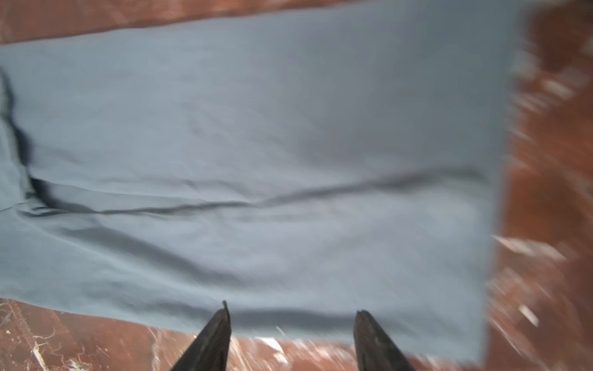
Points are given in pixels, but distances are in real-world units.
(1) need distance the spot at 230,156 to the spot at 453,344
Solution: approx. 22.2 cm
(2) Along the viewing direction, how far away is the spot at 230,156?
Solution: approx. 17.6 cm
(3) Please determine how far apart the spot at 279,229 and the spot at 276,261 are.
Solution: approx. 2.7 cm
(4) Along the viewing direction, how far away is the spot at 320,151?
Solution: approx. 16.5 cm
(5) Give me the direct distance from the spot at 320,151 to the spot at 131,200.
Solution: approx. 17.3 cm
